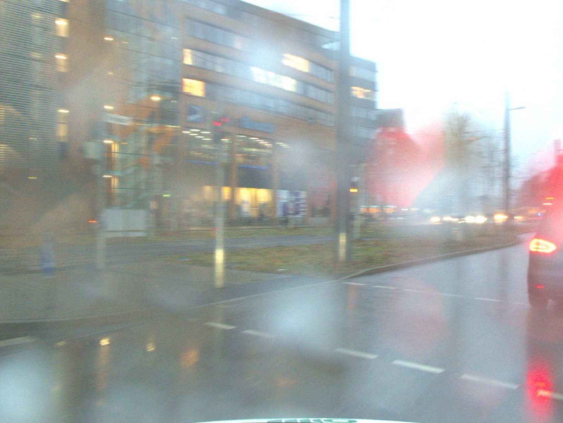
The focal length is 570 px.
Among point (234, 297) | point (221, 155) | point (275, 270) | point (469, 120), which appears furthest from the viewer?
point (469, 120)

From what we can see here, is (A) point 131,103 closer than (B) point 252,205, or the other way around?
(A) point 131,103

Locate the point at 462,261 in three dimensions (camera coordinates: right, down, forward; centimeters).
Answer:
(531, 139, 1667)

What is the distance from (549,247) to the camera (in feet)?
27.2

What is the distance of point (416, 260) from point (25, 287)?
1098cm

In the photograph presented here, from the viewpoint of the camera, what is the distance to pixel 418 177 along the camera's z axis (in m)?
77.3

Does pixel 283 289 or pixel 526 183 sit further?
pixel 283 289

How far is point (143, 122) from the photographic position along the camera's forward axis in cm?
1376

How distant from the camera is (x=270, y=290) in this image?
10644 mm

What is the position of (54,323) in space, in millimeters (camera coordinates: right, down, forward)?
(-3073, 1438, 7714)

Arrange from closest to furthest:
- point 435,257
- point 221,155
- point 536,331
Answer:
point 536,331
point 221,155
point 435,257

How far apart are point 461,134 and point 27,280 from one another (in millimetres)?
19391

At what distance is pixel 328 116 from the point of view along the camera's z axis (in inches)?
1101

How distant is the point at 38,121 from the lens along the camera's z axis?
151 feet

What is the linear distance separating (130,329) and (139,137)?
23.0 ft

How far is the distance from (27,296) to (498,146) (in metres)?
30.2

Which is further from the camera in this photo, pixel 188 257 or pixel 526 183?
pixel 188 257

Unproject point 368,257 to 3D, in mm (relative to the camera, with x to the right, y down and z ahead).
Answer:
(2599, 1298, 17004)

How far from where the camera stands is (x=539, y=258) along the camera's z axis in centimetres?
825

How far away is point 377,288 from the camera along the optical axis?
11.2 m

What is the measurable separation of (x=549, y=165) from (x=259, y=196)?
6347cm

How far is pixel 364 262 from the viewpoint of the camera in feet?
49.3

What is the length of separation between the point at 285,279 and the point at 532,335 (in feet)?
17.4
